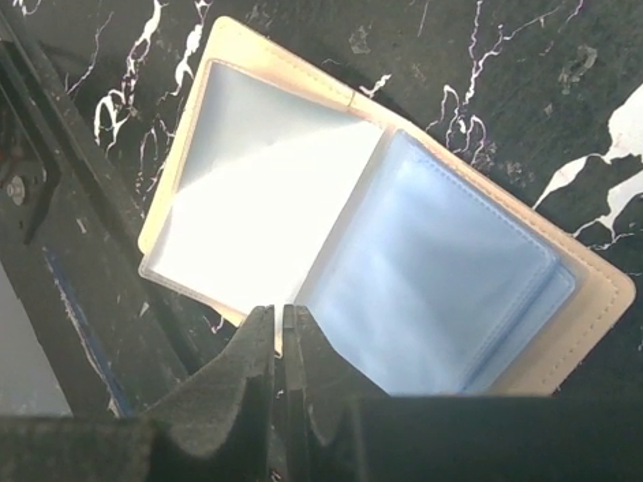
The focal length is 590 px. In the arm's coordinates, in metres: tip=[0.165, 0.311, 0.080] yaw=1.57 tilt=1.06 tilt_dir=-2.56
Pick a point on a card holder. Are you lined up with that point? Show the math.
Card holder: at (438, 284)
Going straight down, the gripper lands at: (389, 285)
Offset right in the picture ~ 0.018 m
Offset up in the picture ~ 0.002 m
Picture right, in the arm's axes = (cos(yaw), sin(yaw)) = (cos(1.57), sin(1.57)) = (0.001, 1.000)
Picture up, in the arm's axes = (-sin(yaw), cos(yaw)) = (-1.000, 0.001)
Move = offset right * picture right + offset up * picture up = 0.018 * (0.001, 1.000) + 0.002 * (-1.000, 0.001) = (-0.002, 0.018) m
Goal = tip + move = (0.165, 0.311) + (-0.002, 0.018) = (0.163, 0.329) m
Distance to move = sqrt((-0.002)**2 + 0.018**2) = 0.018 m
Lined up (within 0.02 m)? 0.018 < 0.02, so yes
